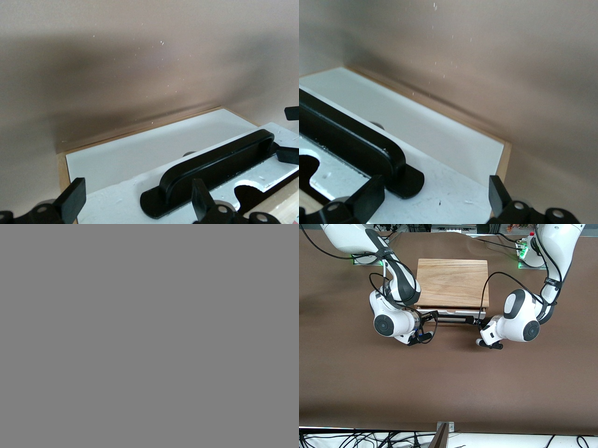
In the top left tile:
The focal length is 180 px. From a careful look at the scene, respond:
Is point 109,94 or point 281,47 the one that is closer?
point 109,94

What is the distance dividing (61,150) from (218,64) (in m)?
0.31

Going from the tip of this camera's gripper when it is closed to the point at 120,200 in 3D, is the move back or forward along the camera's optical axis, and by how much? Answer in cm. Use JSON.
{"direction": "forward", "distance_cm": 3.5}

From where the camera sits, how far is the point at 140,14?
23.8 cm

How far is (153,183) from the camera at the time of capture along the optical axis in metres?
0.22

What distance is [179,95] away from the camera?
0.34 metres

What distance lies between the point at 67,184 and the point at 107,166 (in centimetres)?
5.2

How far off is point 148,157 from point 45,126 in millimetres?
146

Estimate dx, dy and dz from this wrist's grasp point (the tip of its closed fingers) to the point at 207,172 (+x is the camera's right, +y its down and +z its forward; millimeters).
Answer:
(77, 6, 47)

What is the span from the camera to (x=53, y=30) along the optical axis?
0.20 meters

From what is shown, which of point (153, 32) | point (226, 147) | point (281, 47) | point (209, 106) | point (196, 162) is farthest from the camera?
point (281, 47)

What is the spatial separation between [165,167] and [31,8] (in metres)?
0.23

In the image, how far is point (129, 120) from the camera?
0.31 metres

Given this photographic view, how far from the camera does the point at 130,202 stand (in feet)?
0.65

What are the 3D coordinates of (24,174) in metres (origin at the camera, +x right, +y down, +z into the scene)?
(-0.180, 0.085, 0.254)

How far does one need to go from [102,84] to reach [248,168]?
23.1 cm

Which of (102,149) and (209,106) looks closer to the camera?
(102,149)

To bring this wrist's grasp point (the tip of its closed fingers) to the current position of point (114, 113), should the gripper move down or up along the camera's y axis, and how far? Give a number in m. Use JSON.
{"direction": "up", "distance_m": 0.064}

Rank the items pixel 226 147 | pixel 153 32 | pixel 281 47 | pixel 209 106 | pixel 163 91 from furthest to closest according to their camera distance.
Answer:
pixel 281 47 > pixel 209 106 > pixel 163 91 > pixel 153 32 > pixel 226 147

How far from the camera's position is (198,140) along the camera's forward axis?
0.29 m

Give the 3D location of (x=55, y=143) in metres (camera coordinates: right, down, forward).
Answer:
(-0.137, 0.042, 0.257)

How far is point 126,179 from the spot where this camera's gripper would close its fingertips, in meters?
0.07

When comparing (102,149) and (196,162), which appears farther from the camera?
(102,149)

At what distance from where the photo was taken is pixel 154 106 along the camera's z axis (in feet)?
1.04

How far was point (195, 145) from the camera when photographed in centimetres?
28.3

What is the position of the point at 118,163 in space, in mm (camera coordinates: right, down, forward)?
(-45, 67, 248)

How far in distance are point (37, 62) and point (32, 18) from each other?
0.145 ft
